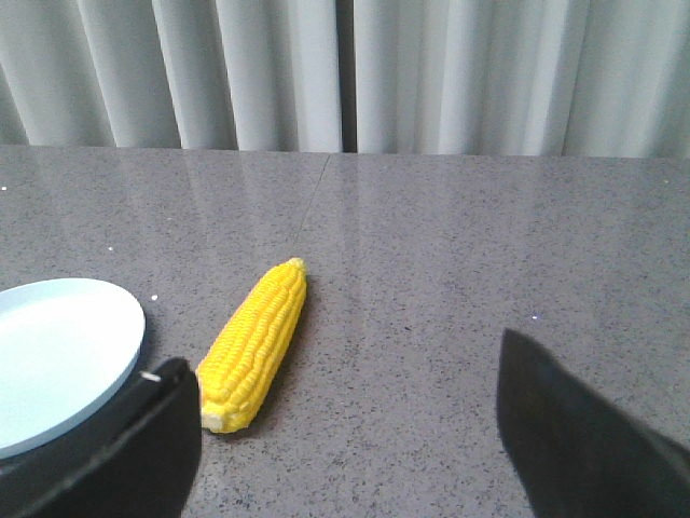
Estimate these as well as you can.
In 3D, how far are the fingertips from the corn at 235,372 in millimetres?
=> 245 millimeters
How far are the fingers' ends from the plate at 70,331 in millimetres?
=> 406 millimeters
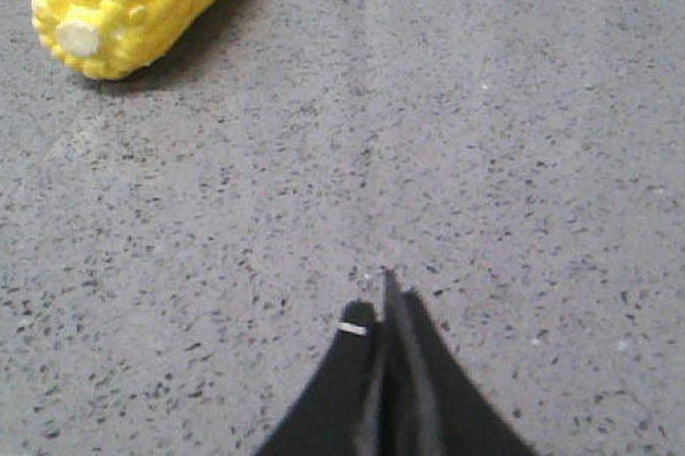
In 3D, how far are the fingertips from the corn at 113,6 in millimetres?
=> 193 millimeters
